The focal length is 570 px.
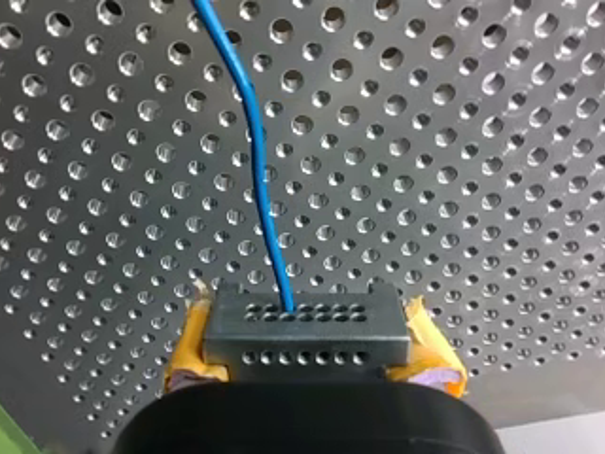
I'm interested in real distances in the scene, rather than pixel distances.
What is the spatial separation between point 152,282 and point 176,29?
0.436 feet

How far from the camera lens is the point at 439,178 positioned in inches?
10.50

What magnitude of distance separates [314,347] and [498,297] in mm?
230

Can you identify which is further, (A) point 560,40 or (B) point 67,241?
(B) point 67,241

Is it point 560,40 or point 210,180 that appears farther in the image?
point 210,180

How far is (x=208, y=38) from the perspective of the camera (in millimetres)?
220

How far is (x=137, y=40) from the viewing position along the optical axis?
0.22 metres

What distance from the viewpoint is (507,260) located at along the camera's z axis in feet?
0.98

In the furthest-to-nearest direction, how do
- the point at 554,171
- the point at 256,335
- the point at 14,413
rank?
the point at 14,413 → the point at 554,171 → the point at 256,335

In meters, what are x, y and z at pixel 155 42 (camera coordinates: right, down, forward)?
(-0.056, -0.070, 0.219)

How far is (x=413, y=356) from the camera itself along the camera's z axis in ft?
0.38

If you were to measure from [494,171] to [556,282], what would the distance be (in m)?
0.09

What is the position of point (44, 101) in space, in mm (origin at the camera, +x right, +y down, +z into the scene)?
(-104, -51, 230)

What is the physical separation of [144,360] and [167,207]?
110 mm

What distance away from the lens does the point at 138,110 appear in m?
0.23

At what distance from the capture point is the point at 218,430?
76 mm

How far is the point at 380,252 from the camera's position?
0.29 metres
